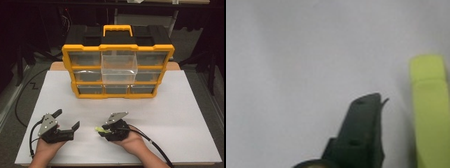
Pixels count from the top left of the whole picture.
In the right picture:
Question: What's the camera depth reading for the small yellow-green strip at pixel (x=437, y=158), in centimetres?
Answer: 9.5

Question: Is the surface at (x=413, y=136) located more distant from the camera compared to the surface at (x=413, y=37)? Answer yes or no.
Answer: No

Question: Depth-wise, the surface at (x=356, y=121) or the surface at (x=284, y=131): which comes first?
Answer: surface at (x=356, y=121)

